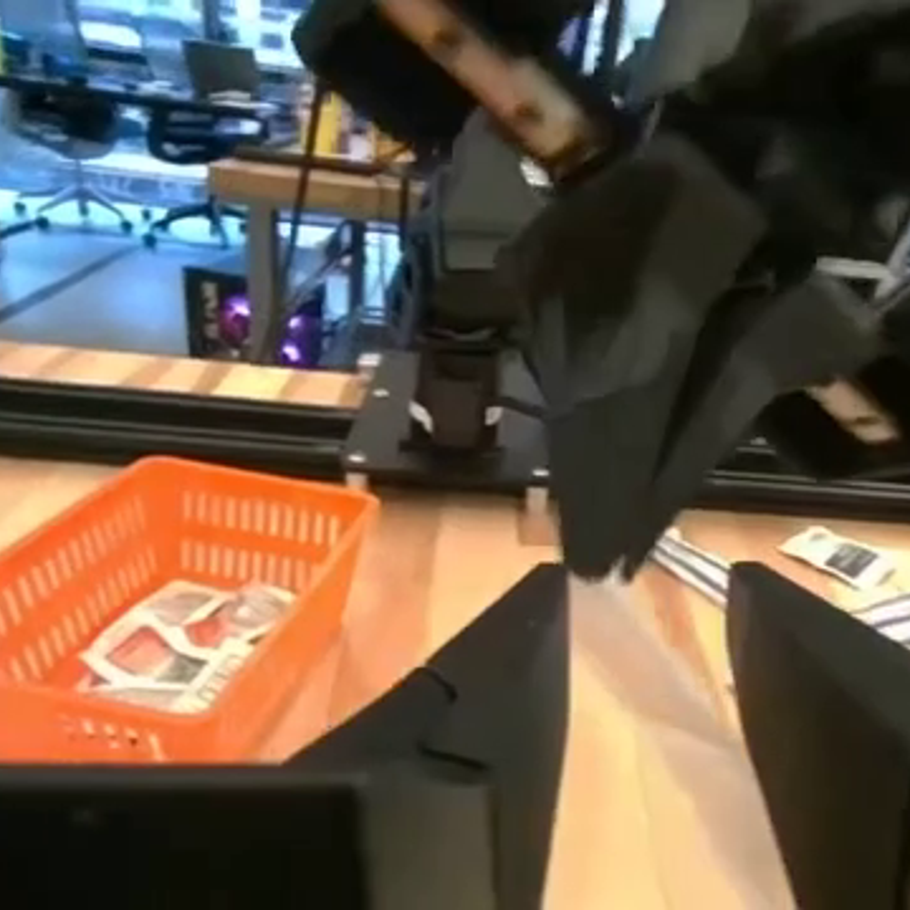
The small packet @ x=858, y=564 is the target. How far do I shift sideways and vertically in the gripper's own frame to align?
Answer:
15.8 cm to the right and 17.3 cm down
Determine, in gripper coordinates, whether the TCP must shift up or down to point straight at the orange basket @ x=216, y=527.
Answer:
Down
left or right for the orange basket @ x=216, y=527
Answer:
Left
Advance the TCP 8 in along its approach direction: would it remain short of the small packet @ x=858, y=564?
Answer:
Yes
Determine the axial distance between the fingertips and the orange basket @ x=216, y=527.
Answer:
26.1 cm
